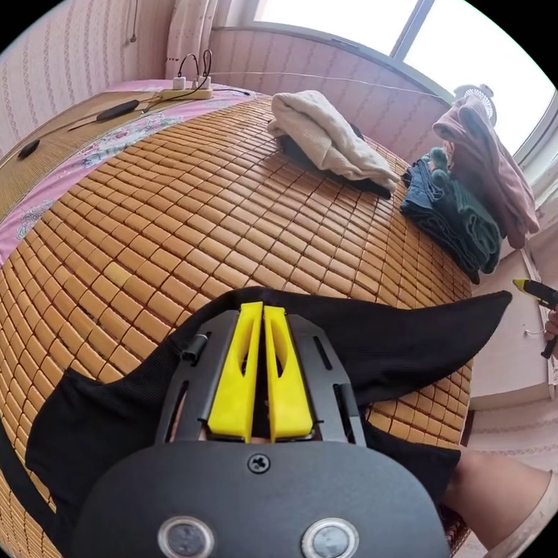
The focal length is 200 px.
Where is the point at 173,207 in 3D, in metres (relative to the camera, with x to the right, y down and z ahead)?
(-0.170, -0.121, 0.299)

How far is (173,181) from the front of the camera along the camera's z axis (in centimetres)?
33.1

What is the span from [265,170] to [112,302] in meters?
0.372

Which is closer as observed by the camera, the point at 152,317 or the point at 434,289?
the point at 152,317

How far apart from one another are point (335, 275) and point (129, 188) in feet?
1.324

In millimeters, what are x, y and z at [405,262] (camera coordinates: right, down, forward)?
(258, -40, 374)

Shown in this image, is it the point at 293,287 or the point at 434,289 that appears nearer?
the point at 293,287

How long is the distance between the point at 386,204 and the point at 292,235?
0.307 meters

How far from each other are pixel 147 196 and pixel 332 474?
41.1 cm

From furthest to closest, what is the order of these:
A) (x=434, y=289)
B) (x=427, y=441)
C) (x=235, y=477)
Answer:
(x=434, y=289), (x=427, y=441), (x=235, y=477)

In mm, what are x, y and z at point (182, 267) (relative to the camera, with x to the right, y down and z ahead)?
(-128, -17, 253)

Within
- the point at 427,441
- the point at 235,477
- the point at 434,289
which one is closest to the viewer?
the point at 235,477

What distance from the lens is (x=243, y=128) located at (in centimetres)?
49.8

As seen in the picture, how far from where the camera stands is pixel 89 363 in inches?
6.41

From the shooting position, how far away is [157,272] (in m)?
0.240

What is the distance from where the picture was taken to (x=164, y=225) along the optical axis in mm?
278

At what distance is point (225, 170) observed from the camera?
1.227 feet

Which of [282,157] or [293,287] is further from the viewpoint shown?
[282,157]

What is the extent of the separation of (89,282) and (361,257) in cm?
42.9

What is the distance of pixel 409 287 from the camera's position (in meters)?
0.343

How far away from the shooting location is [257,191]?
1.190ft

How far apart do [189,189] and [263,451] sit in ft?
1.264

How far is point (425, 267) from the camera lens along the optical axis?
0.389 m
